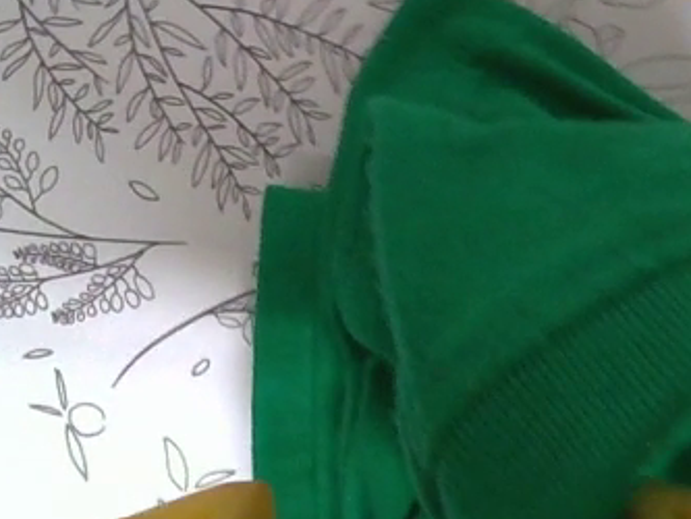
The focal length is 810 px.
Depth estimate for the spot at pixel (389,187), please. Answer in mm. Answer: 103 millimeters.
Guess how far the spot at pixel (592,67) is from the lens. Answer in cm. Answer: 13.5 centimeters.
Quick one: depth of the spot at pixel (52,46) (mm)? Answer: 148 millimeters.
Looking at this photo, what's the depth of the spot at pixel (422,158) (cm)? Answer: 10.5 centimeters.
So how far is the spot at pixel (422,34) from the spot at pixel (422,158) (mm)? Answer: 43 millimeters.
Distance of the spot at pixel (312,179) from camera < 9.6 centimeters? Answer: No.
